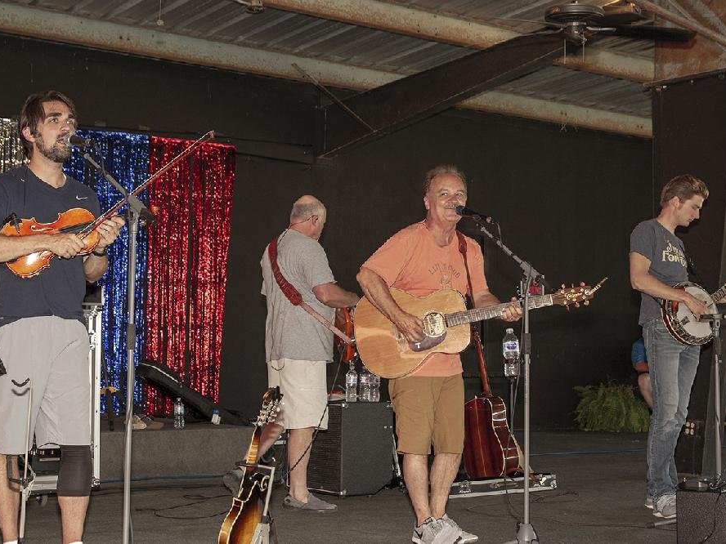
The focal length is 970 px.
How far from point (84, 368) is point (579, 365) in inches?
419

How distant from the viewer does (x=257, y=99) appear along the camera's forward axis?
1082 centimetres

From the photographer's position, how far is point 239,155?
1072 cm

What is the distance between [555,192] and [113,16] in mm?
6724

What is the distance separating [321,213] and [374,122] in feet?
13.7

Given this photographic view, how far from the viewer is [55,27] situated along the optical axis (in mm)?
9107

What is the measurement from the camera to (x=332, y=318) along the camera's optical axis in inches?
246

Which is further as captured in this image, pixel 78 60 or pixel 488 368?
pixel 488 368

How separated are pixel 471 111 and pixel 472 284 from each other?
8.09 meters

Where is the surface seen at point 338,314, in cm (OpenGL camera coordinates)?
(-16, -29, -664)

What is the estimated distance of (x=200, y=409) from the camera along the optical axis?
825 centimetres

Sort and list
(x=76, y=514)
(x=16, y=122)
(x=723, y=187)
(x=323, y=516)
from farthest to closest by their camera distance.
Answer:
(x=16, y=122), (x=723, y=187), (x=323, y=516), (x=76, y=514)

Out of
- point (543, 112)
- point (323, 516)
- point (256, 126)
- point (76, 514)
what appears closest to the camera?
point (76, 514)

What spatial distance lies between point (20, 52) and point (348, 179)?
12.9 ft

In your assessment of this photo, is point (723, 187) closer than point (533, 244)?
Yes

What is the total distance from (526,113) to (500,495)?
6860mm

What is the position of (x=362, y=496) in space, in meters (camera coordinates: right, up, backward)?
(0.00, -1.54, -6.70)

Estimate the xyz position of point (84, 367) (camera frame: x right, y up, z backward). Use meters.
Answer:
(-1.11, -0.38, -3.90)

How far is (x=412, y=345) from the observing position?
470cm

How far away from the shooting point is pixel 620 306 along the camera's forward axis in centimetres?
1410

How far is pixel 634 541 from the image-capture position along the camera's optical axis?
5087 millimetres

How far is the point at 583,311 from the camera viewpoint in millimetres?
13680
